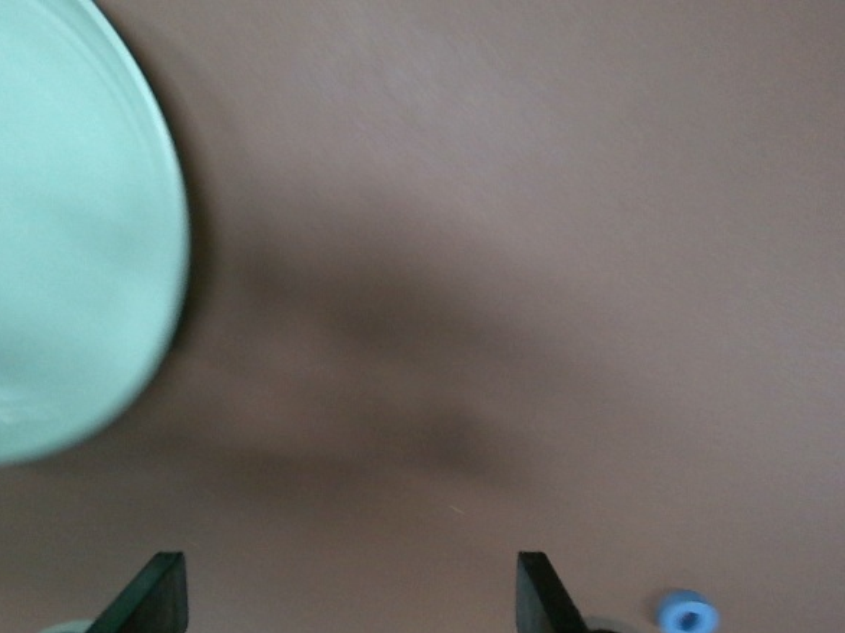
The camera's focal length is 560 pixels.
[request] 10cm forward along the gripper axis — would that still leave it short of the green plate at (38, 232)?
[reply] No.
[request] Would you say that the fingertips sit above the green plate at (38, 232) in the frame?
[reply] No.
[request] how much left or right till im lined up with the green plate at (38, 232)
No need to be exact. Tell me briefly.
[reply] 13cm to the left, more or less.
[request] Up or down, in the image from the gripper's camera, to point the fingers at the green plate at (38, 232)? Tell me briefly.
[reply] Up from the camera's view.
